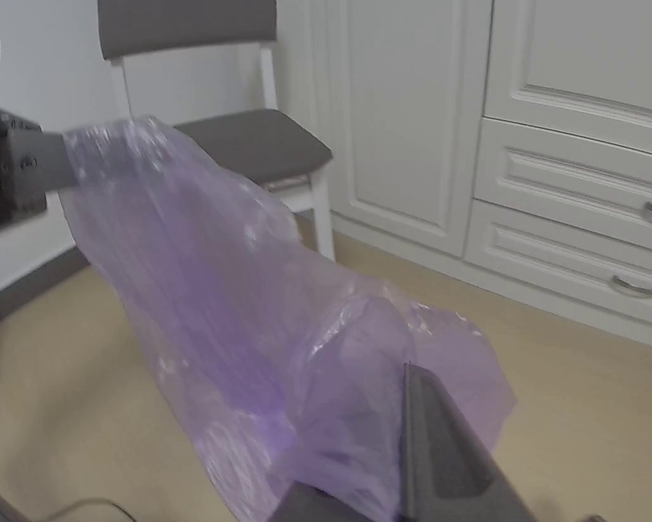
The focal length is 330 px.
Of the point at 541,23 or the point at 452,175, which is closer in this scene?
the point at 541,23

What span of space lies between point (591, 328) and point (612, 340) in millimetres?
60

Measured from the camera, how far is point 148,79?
0.951 m

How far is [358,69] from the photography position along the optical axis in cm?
67.3

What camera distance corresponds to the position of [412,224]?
0.825 m

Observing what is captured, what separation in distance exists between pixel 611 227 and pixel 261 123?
2.343 ft

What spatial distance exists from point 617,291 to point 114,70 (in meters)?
1.184

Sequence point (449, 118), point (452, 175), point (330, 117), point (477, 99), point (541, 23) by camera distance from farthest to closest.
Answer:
point (330, 117)
point (452, 175)
point (449, 118)
point (477, 99)
point (541, 23)

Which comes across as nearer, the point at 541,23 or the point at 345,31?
the point at 541,23

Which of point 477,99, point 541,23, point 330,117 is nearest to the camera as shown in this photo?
point 541,23

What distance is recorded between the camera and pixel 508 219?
2.058ft

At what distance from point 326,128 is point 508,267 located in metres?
0.594

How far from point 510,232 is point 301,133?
49.0 cm

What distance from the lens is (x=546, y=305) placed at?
68.4 centimetres

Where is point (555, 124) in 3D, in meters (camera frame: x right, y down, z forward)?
(0.404, -0.235, 0.454)

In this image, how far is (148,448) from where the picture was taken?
576 mm

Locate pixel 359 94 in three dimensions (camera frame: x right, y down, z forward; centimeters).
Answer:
(6.9, -39.3, 71.2)

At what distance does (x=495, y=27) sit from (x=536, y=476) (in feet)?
2.590

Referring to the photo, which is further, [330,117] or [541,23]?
[330,117]

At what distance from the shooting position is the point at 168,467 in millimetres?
547

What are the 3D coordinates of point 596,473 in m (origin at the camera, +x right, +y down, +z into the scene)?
(0.431, 0.395, 0.401)

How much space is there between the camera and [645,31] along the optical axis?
266 mm

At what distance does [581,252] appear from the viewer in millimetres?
551
